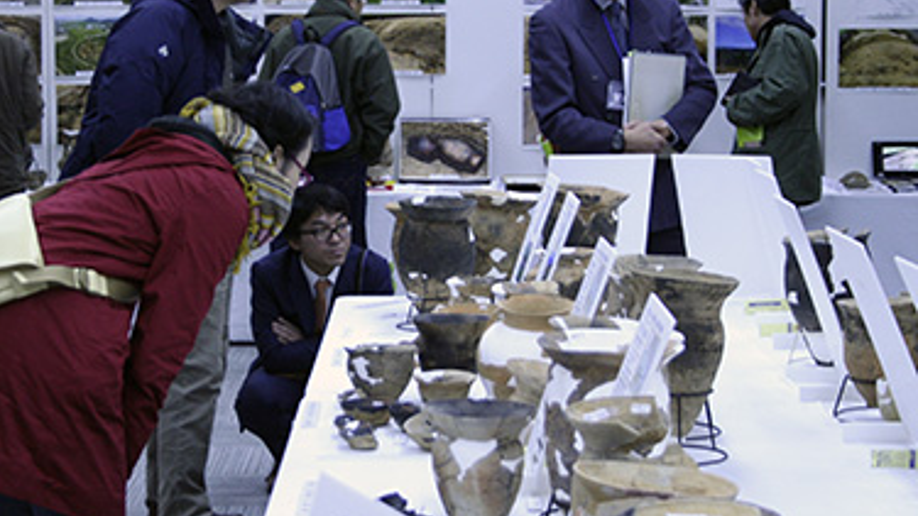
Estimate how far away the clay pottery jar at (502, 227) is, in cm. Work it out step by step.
Endpoints: (501, 190), (501, 274)
True size ≈ 19.8 cm
Size in the image = 274 - 190 = 84 px
Focal length ≈ 1400 px
Depth = focal length × true size / size in the image = 1400 × 19.8 / 84 = 330.0 cm
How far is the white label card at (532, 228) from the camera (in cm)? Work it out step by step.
Endpoints: (554, 174), (520, 281)
True size ≈ 23.1 cm
Size in the image = √((554 - 520)² + (281 - 174)²) = 112 px
Depth = focal length × true size / size in the image = 1400 × 23.1 / 112 = 288.8 cm
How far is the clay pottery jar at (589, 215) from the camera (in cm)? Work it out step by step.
Endpoints: (550, 210), (617, 230)
True size ≈ 15.0 cm
Size in the image = √((617 - 550)² + (230 - 210)²) = 70 px
Depth = focal length × true size / size in the image = 1400 × 15.0 / 70 = 300.0 cm
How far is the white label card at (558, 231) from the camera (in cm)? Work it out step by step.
Endpoints: (574, 193), (540, 281)
True size ≈ 17.7 cm
Size in the image = √((574 - 540)² + (281 - 193)²) = 94 px
Depth = focal length × true size / size in the image = 1400 × 17.7 / 94 = 263.6 cm
